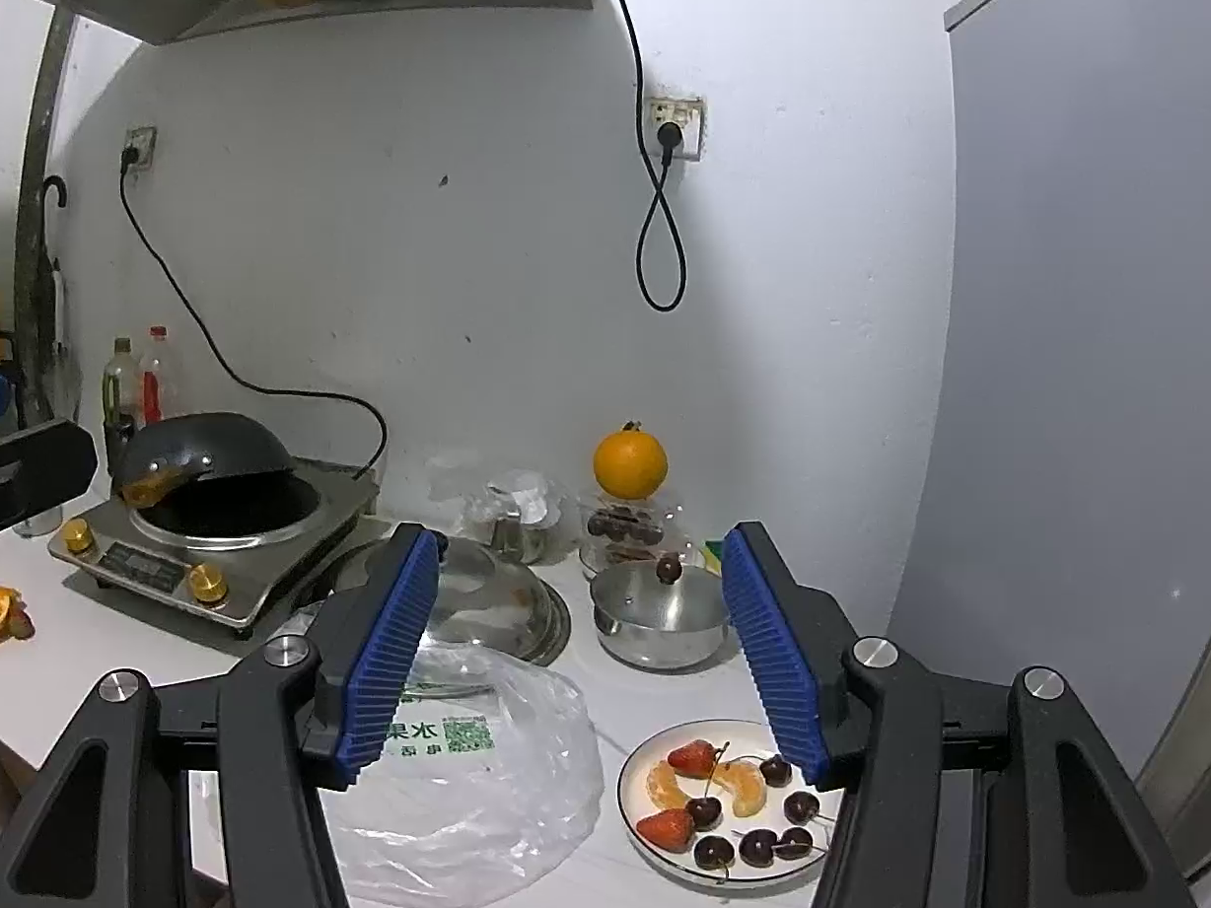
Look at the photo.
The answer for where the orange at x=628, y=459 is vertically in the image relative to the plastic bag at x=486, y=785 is up.
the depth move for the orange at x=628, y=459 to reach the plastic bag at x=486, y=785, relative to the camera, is closer
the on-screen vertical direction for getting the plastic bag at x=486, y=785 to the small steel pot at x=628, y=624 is up
